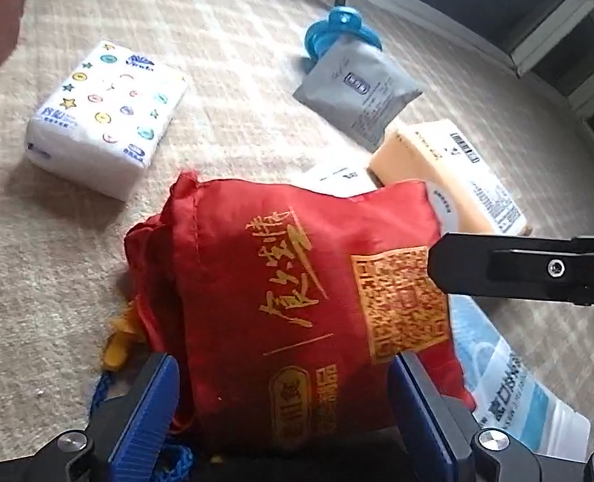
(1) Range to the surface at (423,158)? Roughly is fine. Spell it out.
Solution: twenty-five centimetres
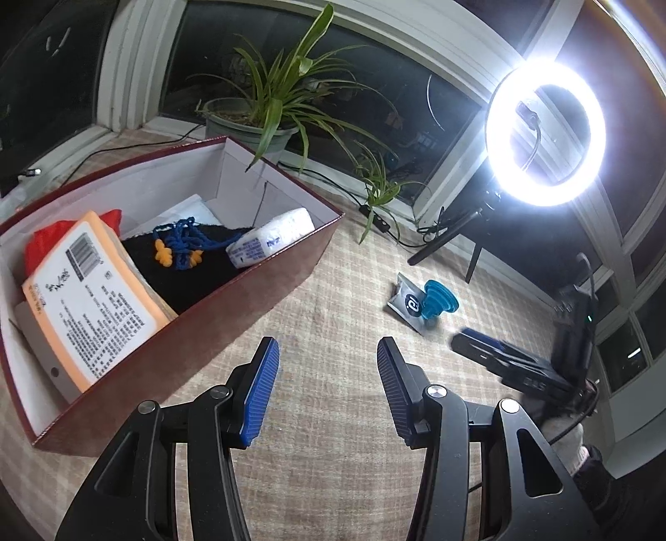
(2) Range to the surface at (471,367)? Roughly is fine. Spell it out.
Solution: thirty-three centimetres
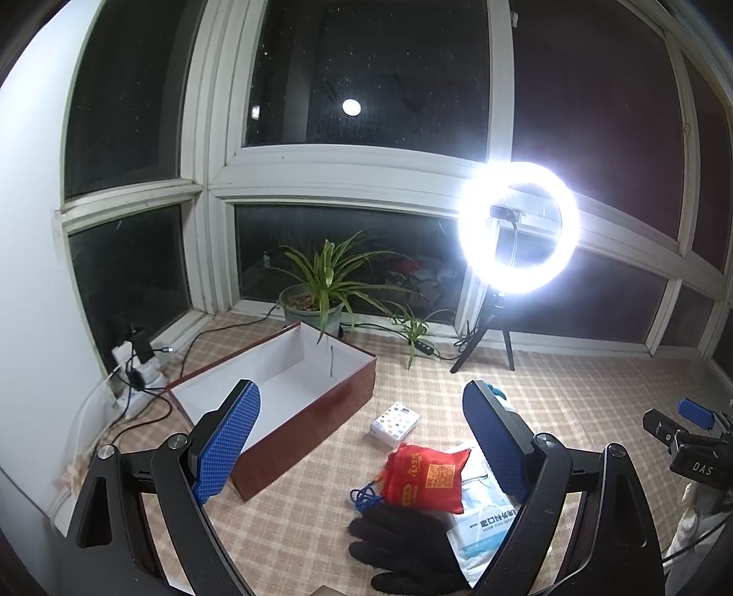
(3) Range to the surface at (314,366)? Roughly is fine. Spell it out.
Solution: fifty-nine centimetres
